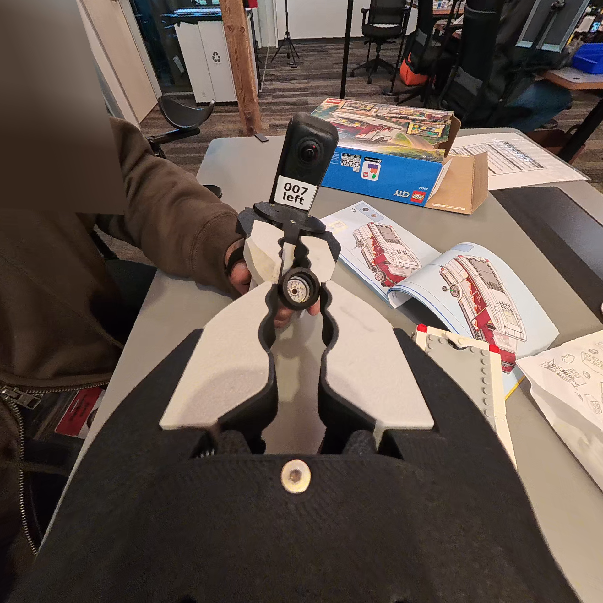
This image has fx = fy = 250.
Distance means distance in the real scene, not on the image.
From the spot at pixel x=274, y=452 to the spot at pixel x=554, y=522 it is 22.8cm.
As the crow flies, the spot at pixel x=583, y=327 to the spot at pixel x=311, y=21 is 652.0cm.
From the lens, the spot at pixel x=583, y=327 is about 29.8cm away.
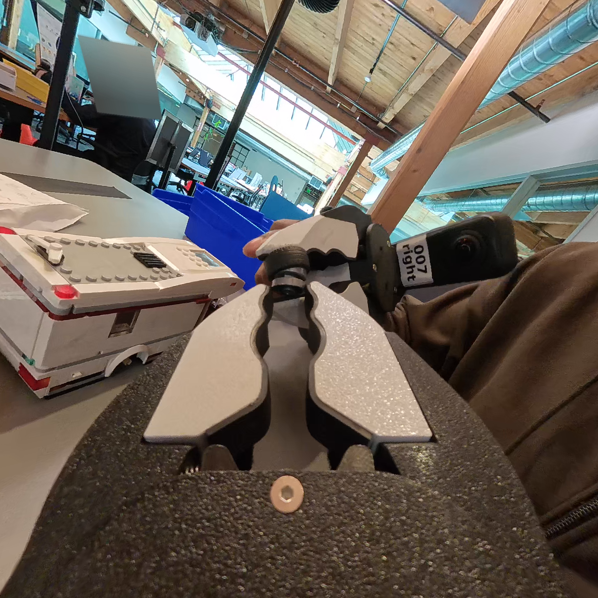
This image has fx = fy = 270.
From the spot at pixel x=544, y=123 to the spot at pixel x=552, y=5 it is 95.6cm.
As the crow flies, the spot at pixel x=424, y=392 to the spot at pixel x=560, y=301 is 32.2cm.
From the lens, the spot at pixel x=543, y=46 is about 185.0cm away.
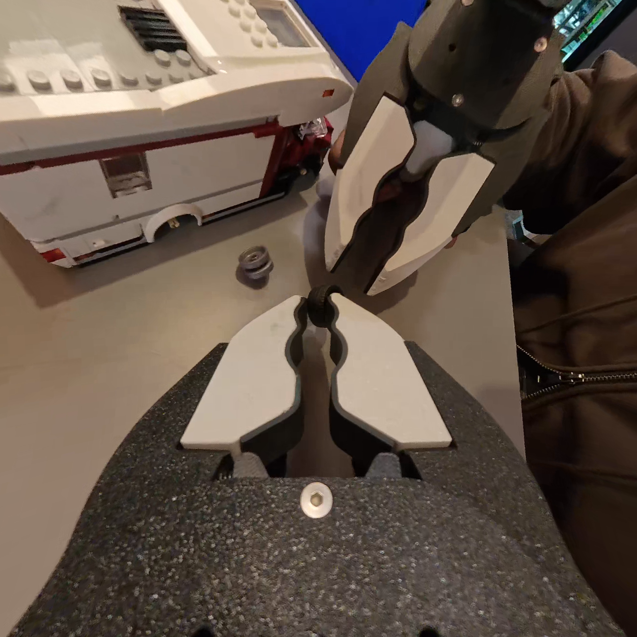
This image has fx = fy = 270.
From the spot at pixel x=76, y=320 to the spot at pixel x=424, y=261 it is 17.9cm.
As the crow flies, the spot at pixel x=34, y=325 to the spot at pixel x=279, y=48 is 16.3cm.
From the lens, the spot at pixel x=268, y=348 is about 9.1cm away.
